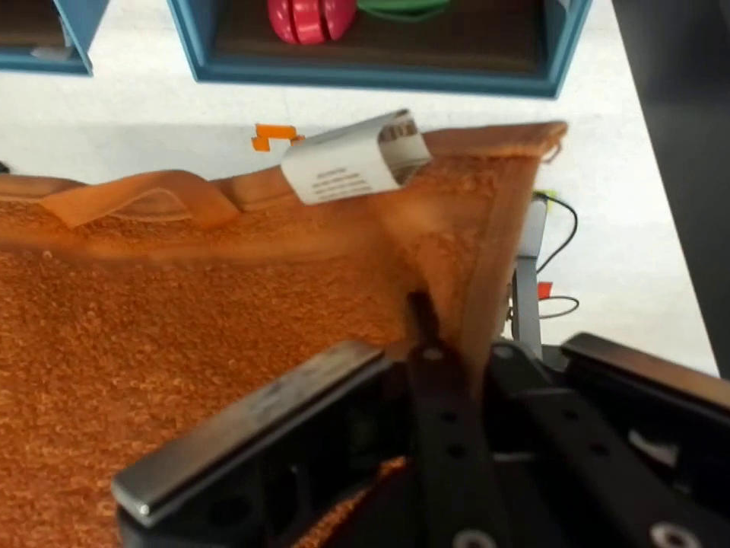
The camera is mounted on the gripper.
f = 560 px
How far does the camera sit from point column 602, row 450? I'd say 0.094 metres.
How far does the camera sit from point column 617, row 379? I'd say 0.119 metres.
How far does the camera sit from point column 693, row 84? I'd say 0.238 metres.
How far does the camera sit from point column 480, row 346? I'd say 0.139 metres.
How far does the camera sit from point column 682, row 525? I'd say 0.076 metres.
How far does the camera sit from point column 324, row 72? I'd say 0.429 metres.
